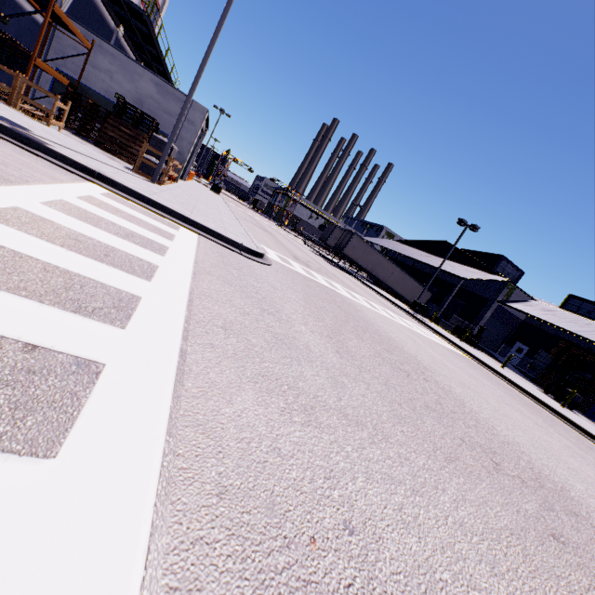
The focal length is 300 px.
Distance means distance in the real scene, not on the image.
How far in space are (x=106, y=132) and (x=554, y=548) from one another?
68.8 feet

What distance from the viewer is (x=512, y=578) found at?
2434mm

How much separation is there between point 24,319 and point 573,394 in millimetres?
24377

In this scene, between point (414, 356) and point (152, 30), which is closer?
point (414, 356)

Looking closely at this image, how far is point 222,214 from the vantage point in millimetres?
16328

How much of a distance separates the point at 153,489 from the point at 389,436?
278 centimetres

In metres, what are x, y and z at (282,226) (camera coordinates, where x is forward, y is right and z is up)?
(71.62, -3.69, 17.12)

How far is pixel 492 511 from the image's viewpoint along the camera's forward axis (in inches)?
127

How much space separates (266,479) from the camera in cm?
205

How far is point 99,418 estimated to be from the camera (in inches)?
71.4

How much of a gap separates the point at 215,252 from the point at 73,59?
57.7 ft

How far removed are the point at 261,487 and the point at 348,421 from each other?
162 centimetres

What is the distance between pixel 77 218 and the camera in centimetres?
478

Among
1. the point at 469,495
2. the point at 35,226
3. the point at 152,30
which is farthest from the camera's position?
the point at 152,30

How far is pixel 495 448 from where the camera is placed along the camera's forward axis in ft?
17.0

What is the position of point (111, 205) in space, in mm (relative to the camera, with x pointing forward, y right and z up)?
(6566, -4114, 2021)

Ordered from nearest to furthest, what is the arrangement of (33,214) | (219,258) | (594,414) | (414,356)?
(33,214), (219,258), (414,356), (594,414)

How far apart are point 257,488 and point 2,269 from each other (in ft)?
9.39

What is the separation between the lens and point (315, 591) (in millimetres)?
1562

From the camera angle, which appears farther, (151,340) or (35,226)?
(35,226)

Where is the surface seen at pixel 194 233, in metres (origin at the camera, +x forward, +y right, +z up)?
(8.66, -2.99, 1.85)

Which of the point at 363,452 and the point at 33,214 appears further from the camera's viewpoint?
the point at 33,214

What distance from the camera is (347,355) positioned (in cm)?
562
